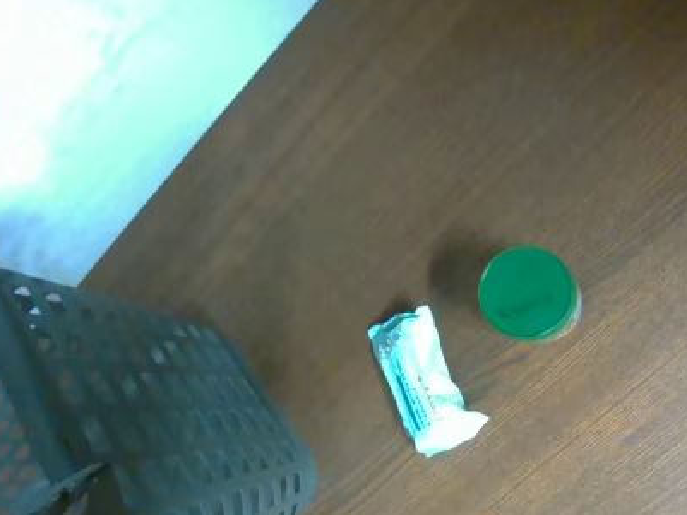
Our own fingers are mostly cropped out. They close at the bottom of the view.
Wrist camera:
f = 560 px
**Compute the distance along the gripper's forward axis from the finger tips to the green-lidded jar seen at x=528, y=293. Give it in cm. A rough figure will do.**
28 cm

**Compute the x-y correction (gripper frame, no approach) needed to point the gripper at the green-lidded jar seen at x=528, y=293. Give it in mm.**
Right by 78 mm and down by 94 mm

